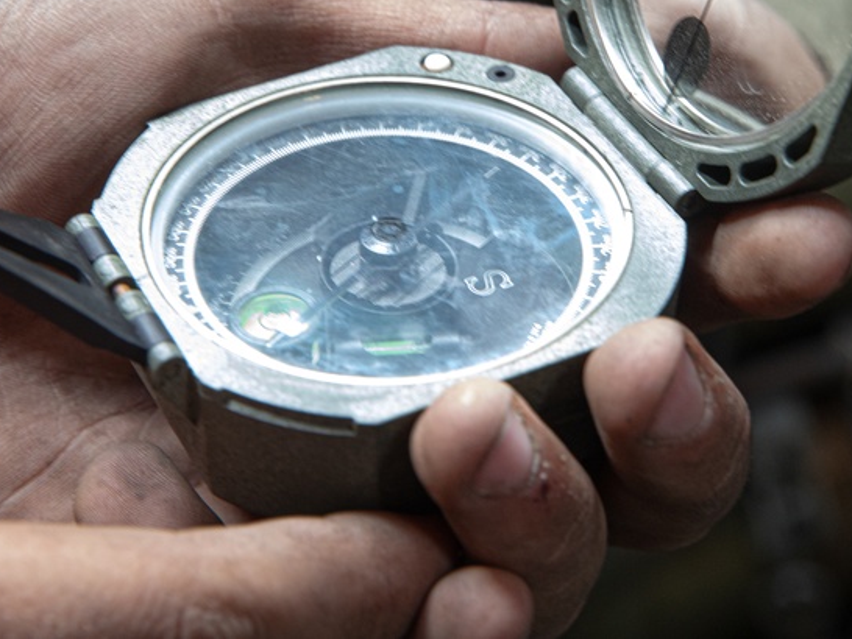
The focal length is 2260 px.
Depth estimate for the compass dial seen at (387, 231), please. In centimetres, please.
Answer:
29.4 centimetres.
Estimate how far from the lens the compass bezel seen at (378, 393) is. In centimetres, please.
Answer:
26.1 centimetres.
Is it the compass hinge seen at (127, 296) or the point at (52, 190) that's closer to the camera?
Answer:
The compass hinge seen at (127, 296).
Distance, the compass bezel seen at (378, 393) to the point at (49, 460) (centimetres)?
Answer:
6.5 centimetres.
